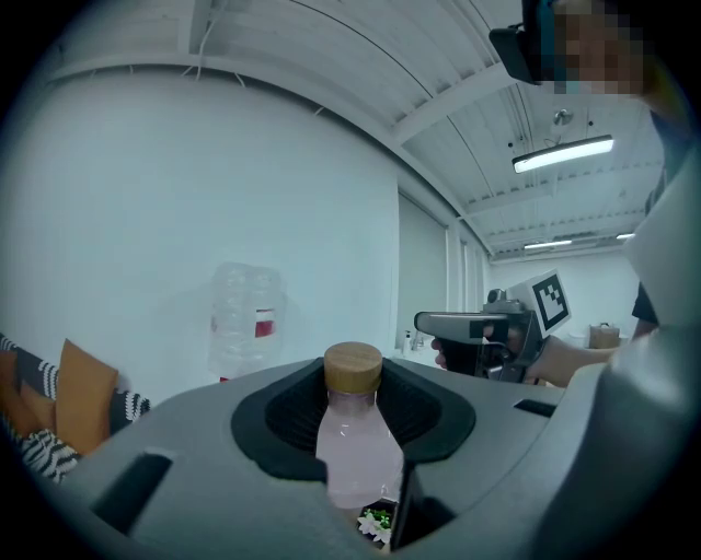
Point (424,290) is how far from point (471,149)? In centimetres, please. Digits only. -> 185.1
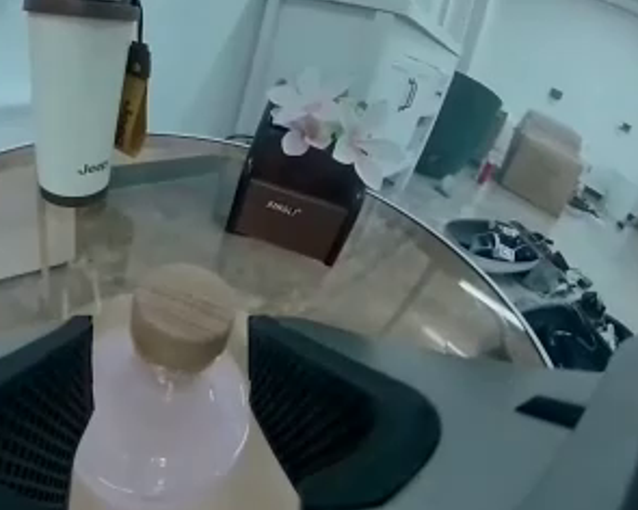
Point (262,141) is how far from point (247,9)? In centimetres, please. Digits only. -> 98.2
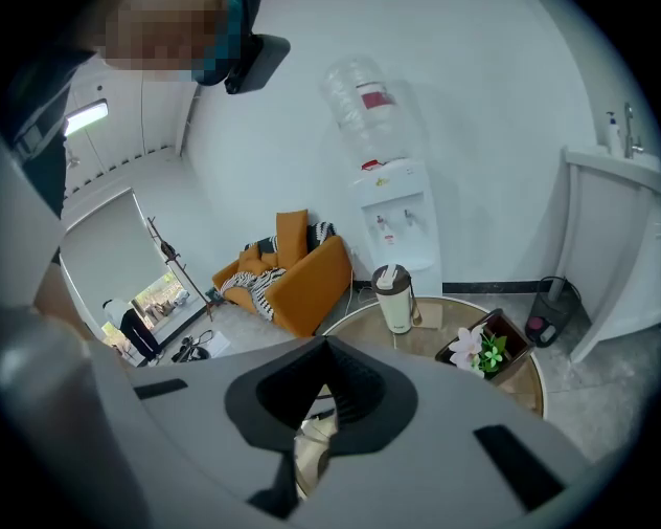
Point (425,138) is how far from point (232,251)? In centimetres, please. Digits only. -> 289.6
